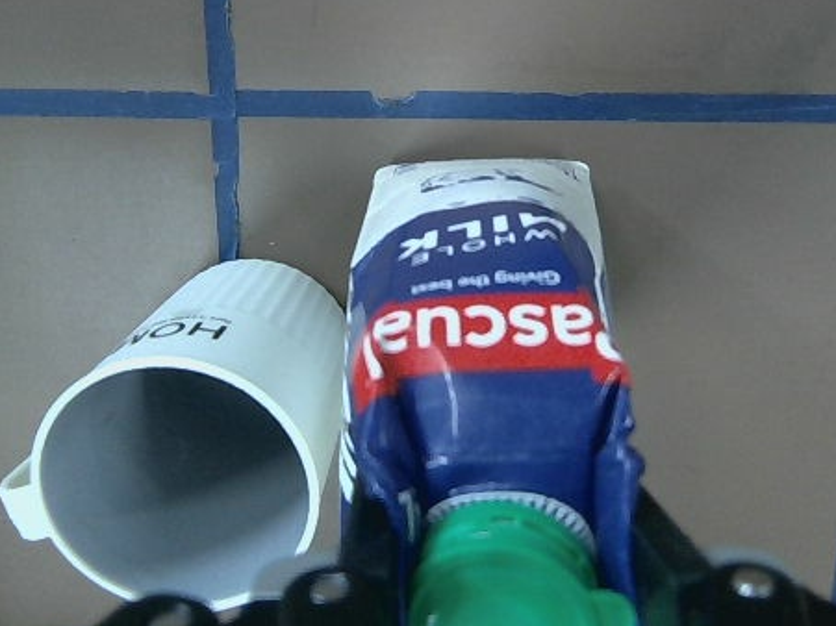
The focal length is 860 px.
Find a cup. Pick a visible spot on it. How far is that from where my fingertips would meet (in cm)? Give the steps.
Where the fingertips would meet: at (495, 508), depth ~ 16.0 cm
Cup: at (175, 475), depth ~ 30.1 cm
Forward = object depth - fingertip depth = 30.1 - 16.0 = 14.1 cm
Right of the fingertips ~ -10.1 cm
Down from the fingertips ~ 3.9 cm
Distance = sqrt(forward**2 + right**2 + down**2) = sqrt(14.1**2 + (-10.1)**2 + 3.9**2) = 17.8 cm
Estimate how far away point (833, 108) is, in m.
0.297
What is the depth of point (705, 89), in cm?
29.9
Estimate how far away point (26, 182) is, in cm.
32.6
